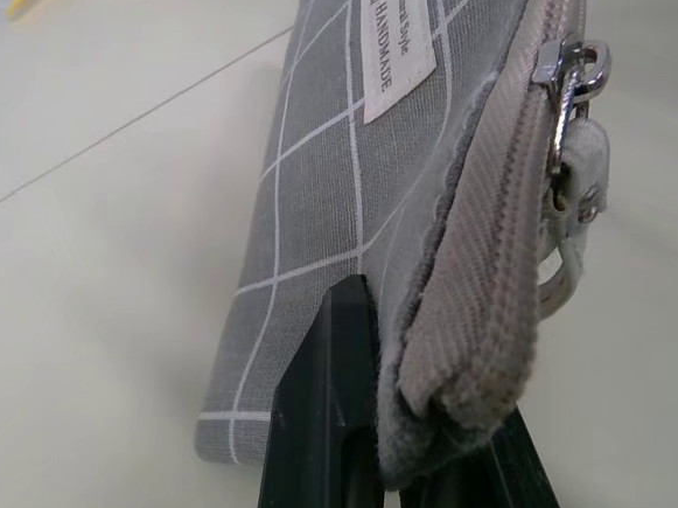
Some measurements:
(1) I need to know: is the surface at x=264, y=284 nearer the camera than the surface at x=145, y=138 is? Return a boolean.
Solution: True
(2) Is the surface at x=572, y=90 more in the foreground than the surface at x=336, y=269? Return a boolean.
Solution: True
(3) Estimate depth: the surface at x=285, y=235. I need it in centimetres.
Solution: 12.9
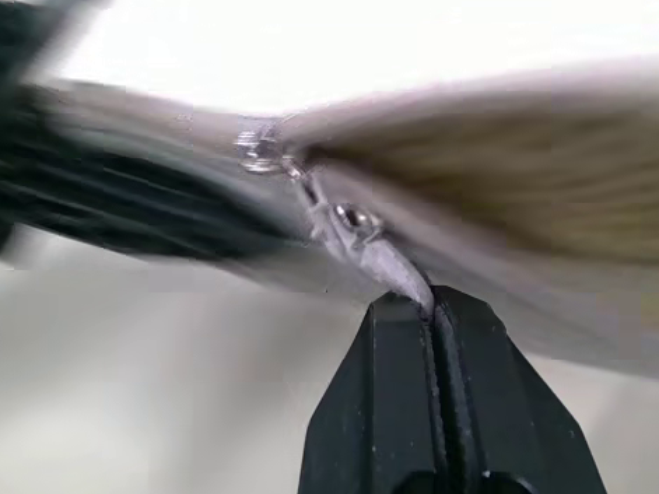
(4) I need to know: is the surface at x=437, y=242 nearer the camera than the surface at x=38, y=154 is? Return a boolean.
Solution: True
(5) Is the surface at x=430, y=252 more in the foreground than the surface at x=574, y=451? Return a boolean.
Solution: False
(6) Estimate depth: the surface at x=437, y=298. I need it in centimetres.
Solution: 8.0
